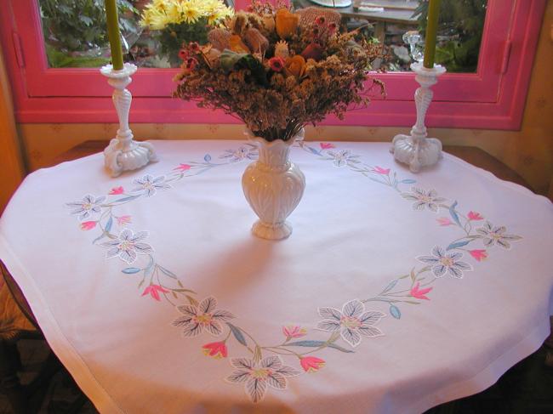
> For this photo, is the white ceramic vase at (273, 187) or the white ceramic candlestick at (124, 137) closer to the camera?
the white ceramic vase
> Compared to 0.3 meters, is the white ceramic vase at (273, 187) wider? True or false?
false
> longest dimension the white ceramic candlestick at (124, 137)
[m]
about 0.21 meters
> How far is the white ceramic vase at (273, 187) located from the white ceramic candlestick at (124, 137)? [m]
about 0.45 meters
